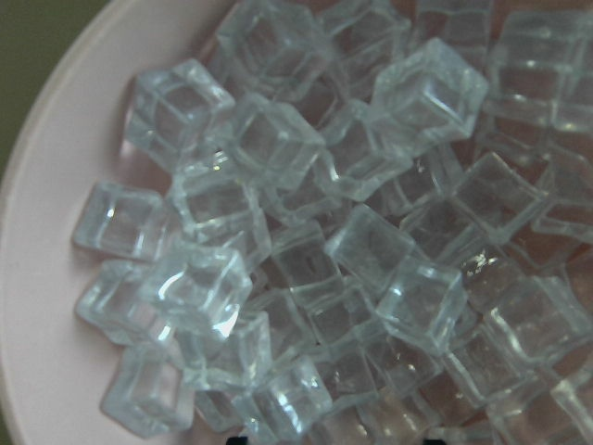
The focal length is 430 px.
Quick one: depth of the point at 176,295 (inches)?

5.0

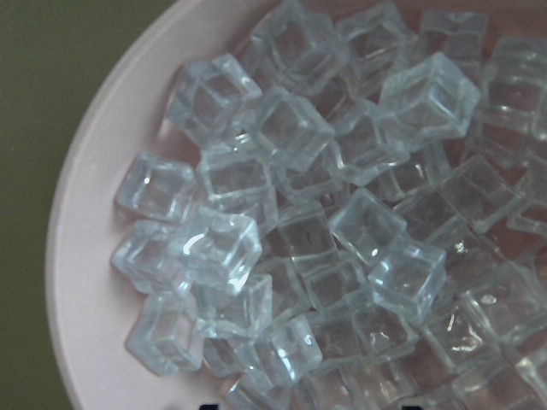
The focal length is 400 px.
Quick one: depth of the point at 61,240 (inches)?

4.4

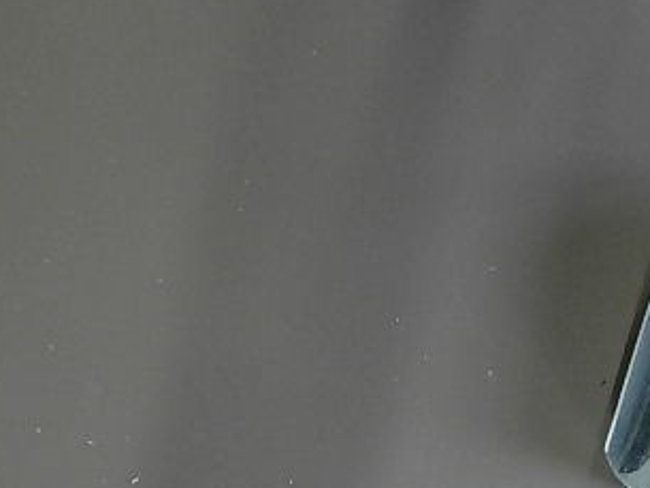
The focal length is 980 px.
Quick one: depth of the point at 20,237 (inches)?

16.8

